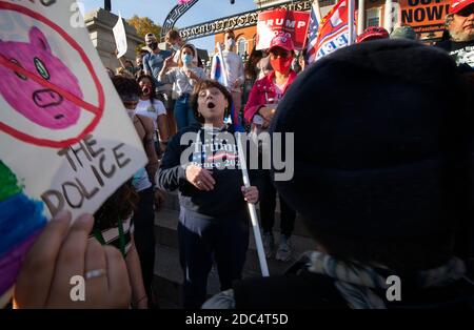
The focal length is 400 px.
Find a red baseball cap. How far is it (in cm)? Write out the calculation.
Pixel: (373, 34)
Edges: (357, 37), (388, 32)
Apparent size = √((388 - 357)² + (37 - 32)²) = 31 px
True size ≈ 18.0 cm
Distance from the camera = focal length × true size / apparent size = 400 × 18.0 / 31 = 232.3 cm
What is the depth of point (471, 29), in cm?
190.6
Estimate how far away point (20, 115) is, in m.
0.858
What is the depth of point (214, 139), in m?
1.934
